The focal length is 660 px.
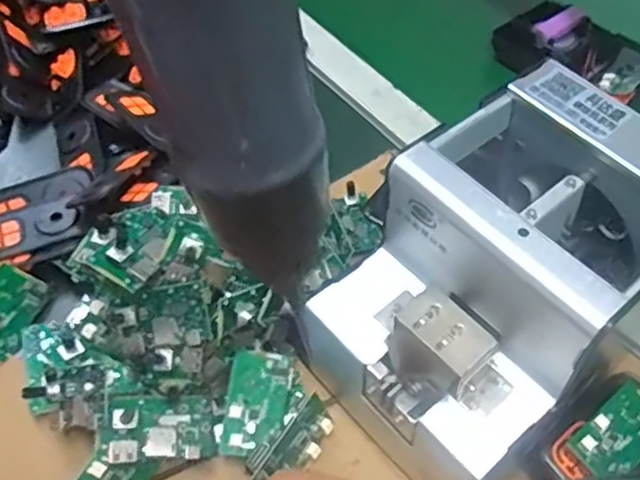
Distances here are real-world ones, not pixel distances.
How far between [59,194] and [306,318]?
208 mm

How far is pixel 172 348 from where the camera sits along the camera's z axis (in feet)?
1.19

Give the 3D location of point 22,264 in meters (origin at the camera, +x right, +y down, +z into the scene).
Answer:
(-0.184, 0.015, 0.447)

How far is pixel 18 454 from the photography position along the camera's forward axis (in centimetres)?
38.9

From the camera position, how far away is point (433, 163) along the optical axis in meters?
0.30

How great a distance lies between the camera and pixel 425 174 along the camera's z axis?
29.6 centimetres

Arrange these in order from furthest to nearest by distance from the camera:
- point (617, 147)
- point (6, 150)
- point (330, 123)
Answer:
point (330, 123) > point (6, 150) > point (617, 147)

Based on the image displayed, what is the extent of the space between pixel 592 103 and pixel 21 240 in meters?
0.36

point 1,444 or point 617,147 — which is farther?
point 1,444

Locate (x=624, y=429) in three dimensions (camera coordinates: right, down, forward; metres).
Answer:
(0.157, 0.098, 0.320)

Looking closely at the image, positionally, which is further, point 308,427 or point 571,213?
point 308,427

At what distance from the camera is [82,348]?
39.0 centimetres

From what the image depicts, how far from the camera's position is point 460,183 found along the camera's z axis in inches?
11.41

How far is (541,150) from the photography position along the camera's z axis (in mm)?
354

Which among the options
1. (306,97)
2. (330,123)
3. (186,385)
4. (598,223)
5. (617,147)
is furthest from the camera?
(330,123)

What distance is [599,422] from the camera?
31.7 centimetres

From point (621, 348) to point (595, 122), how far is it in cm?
15.4

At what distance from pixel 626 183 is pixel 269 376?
0.22 metres

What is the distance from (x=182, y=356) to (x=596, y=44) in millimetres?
452

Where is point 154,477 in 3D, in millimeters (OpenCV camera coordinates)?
(-85, 124, 358)

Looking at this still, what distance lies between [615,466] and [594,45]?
1.329 ft

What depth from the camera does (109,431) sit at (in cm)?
34.4

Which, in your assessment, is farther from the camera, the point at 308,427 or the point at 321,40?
the point at 321,40
